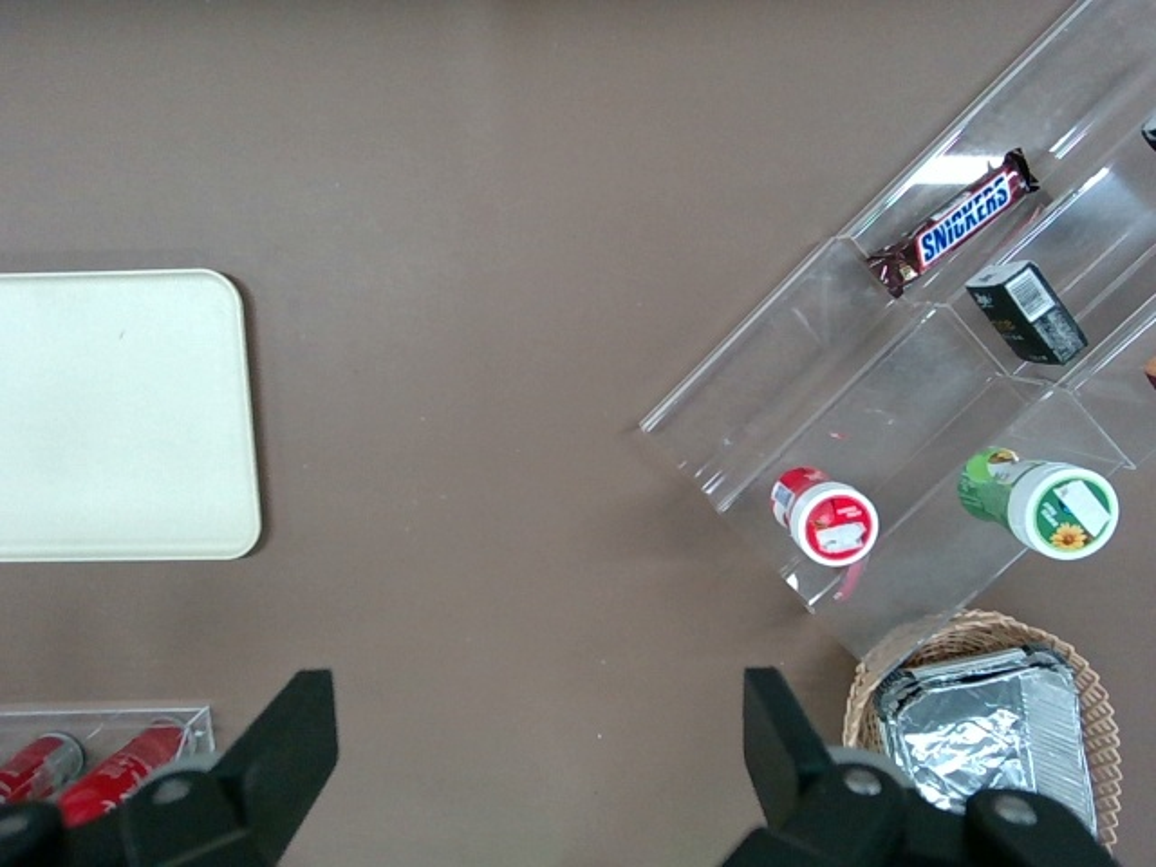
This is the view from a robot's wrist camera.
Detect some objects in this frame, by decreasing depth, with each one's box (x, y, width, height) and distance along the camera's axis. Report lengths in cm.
- chocolate bar: [867, 150, 172, 148]; 51.9 cm
- small black box: [966, 260, 121, 105]; 46.6 cm
- red white bottle: [771, 466, 109, 101]; 42.2 cm

